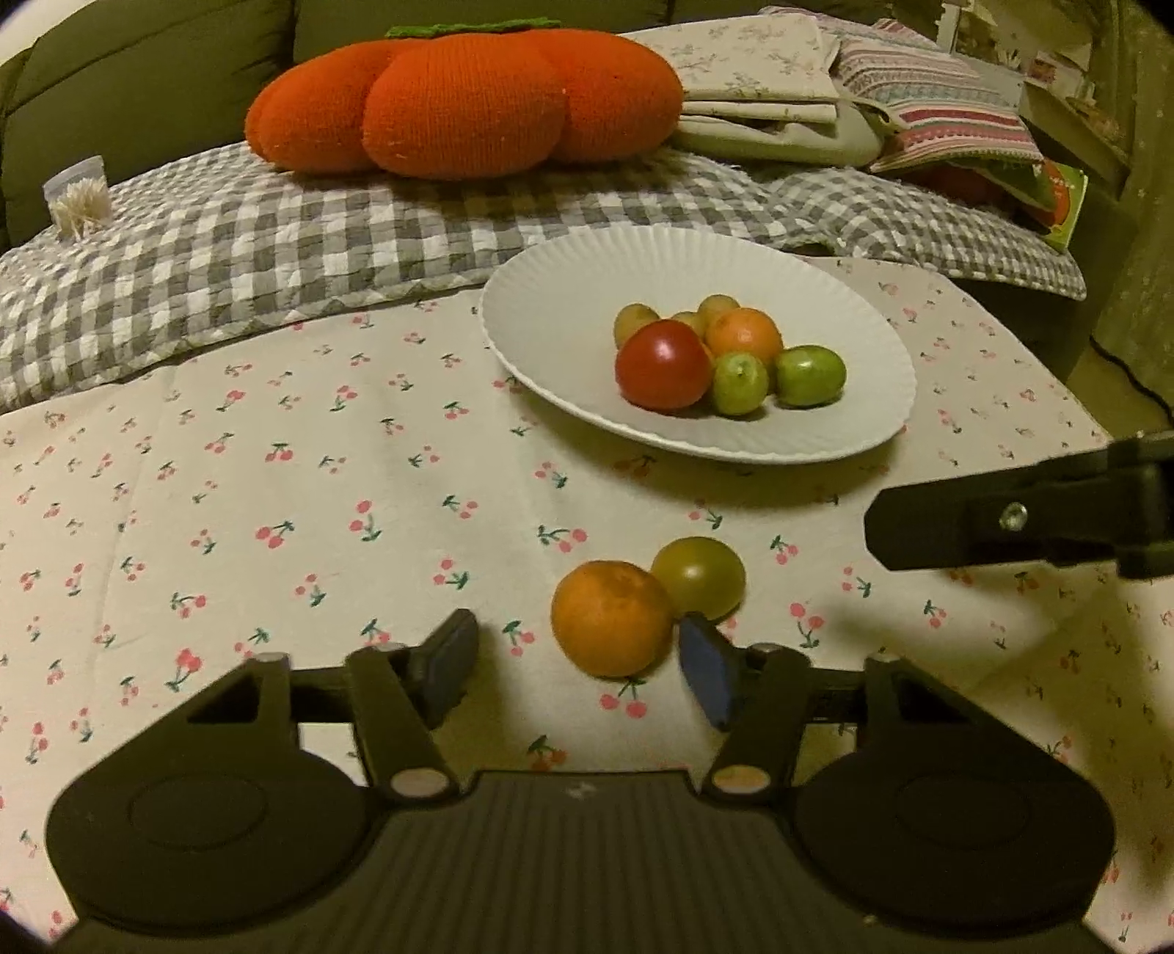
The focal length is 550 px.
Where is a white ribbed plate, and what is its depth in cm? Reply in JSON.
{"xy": [558, 331], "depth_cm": 25.9}
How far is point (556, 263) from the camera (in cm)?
28.7
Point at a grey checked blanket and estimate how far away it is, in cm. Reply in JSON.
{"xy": [293, 241], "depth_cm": 28.1}
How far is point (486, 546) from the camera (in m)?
0.196
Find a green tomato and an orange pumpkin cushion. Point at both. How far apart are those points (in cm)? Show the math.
Green tomato: at (698, 577), depth ~ 17.1 cm
Orange pumpkin cushion: at (462, 102), depth ~ 25.7 cm
Gap across the image ~ 27.9 cm
Depth gap = 25.7 - 17.1 = 8.6 cm
Straight-line distance = sqrt(gap across the image**2 + depth gap**2) = sqrt(27.9**2 + 8.6**2) = 29.2 cm
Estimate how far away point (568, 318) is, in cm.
27.0
